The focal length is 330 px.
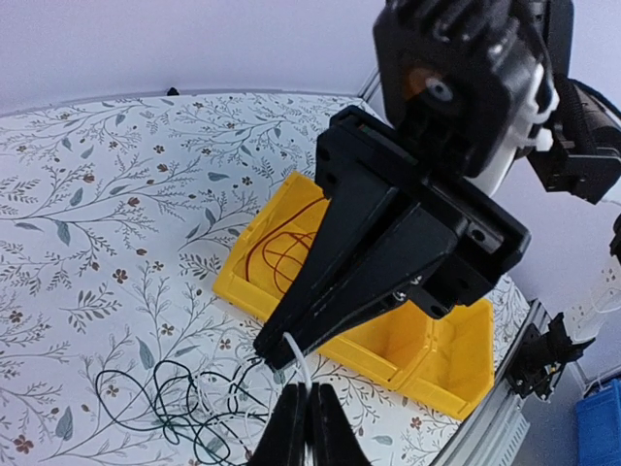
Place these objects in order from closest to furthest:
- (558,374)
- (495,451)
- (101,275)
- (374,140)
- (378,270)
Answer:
(378,270), (374,140), (101,275), (495,451), (558,374)

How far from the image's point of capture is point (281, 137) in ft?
1.939

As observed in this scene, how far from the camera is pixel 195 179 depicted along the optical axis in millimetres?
444

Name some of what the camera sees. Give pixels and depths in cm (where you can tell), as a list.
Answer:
- yellow bin [456, 373]: 41.4 cm
- reddish-brown cable [282, 248]

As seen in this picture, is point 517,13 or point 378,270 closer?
point 517,13

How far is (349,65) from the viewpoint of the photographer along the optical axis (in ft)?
2.579

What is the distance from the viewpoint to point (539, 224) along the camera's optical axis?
2.105ft

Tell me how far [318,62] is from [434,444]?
30.94 inches

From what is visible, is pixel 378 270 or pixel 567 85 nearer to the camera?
pixel 378 270

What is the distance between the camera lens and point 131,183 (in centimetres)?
39.3

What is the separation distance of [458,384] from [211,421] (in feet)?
1.078

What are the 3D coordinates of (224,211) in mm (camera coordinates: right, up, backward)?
(-111, 23, -434)

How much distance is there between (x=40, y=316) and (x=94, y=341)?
0.066m

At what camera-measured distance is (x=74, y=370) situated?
0.787ft

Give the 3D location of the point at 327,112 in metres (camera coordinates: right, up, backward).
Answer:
(0.046, 0.268, -0.729)

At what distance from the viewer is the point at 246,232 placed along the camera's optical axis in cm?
33.1

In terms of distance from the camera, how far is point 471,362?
1.316ft
